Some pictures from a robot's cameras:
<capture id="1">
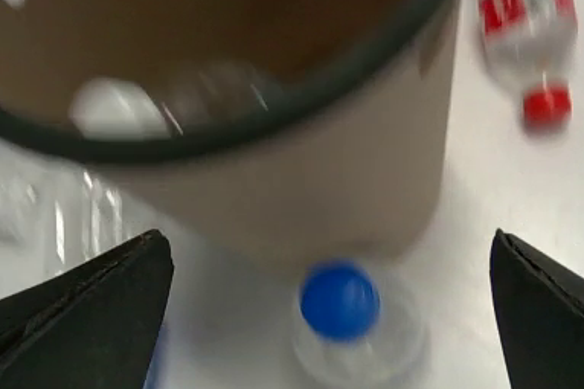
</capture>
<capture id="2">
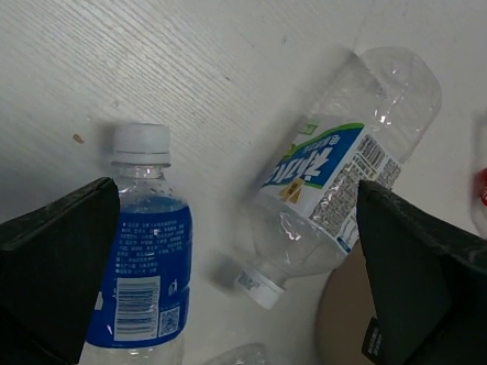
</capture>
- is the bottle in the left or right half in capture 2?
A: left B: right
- B
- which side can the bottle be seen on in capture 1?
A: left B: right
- B
